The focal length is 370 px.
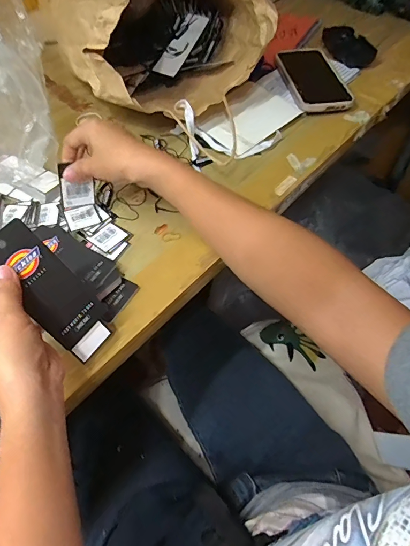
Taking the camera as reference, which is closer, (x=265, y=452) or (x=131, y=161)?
(x=131, y=161)

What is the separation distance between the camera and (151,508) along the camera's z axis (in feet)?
1.347

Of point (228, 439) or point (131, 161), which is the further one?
point (228, 439)

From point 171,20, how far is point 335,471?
2.193 feet

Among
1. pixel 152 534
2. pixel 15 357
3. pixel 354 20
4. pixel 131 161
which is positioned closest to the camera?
pixel 15 357

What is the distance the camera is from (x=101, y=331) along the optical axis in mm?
331

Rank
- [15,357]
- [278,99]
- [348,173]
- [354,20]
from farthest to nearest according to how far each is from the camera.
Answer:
[348,173] → [354,20] → [278,99] → [15,357]

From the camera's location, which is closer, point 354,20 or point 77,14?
point 77,14

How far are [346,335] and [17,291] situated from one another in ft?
0.842

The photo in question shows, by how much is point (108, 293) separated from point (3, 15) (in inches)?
11.86

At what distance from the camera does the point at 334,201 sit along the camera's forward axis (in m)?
1.104

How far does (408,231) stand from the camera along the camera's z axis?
3.495 ft

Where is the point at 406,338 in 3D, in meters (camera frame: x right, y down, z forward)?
(0.138, 0.045, 0.265)

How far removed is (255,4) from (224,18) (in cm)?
13.8

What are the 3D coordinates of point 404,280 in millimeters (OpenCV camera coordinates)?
(349, 13, 673)

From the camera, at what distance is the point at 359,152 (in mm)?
1180

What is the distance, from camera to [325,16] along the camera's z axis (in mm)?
790

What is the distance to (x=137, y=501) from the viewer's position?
0.416 meters

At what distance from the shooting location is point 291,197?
473 millimetres

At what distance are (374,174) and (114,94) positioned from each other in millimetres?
997

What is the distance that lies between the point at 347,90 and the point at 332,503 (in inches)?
20.75

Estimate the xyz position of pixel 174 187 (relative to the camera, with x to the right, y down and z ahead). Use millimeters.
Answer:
(-28, -77, 335)

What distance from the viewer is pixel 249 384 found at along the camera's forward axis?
21.38 inches
